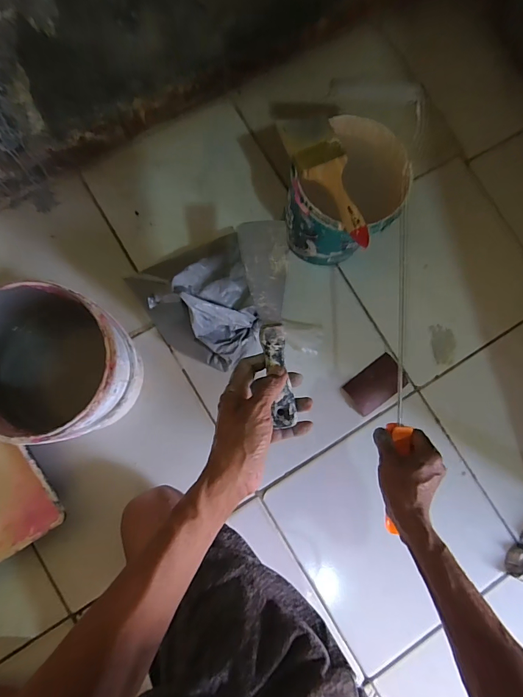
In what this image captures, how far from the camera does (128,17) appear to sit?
19.69 inches

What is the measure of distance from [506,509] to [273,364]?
55.0 cm

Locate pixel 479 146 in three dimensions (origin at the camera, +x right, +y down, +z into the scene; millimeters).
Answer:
(422, -390, 752)

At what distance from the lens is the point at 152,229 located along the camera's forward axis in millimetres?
663

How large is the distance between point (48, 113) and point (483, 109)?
788 millimetres

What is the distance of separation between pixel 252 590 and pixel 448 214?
70.3 cm

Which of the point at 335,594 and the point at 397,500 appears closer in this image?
the point at 397,500

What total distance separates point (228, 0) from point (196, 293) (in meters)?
0.420

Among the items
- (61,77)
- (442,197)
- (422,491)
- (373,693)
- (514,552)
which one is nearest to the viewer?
(422,491)

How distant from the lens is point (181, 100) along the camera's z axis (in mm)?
662

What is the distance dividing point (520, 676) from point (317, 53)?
943mm

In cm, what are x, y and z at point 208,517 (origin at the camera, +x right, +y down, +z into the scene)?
(-4.1, 13.3, 29.2)

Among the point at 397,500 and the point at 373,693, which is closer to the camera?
the point at 397,500

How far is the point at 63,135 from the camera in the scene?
23.34 inches

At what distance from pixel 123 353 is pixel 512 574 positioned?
0.704 m

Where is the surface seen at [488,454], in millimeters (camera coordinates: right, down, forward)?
(393, 185, 658)

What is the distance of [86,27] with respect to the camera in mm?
480

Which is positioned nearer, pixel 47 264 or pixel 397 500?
pixel 397 500

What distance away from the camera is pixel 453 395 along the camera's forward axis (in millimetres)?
671

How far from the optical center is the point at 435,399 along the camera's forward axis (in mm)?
668

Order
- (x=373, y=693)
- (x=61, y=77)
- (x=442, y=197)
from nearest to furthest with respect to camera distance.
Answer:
(x=61, y=77) → (x=373, y=693) → (x=442, y=197)

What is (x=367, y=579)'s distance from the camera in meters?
0.607

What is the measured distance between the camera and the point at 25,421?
55.2 centimetres
